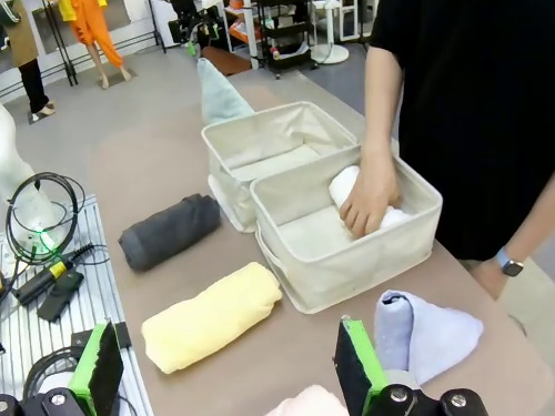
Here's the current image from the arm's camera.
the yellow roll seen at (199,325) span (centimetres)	24
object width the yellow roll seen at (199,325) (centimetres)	9
